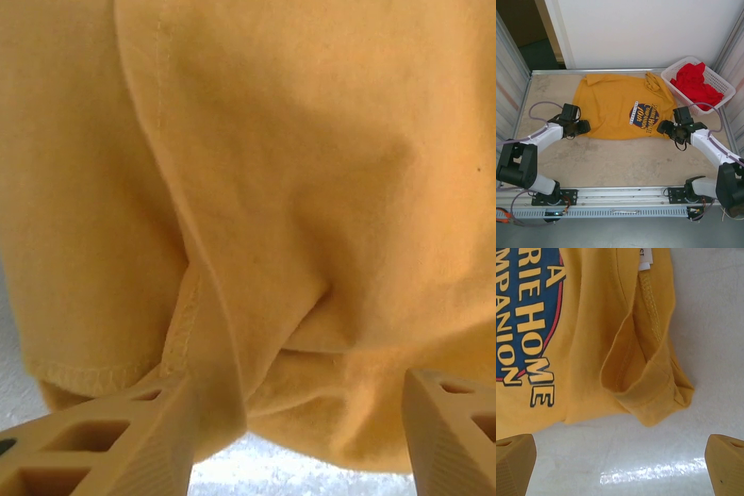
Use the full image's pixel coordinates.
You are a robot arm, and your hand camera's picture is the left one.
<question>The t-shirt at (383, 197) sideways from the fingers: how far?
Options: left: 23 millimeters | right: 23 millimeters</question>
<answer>right: 23 millimeters</answer>
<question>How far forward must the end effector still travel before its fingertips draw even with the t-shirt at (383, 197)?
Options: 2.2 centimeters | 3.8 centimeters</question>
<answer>3.8 centimeters</answer>
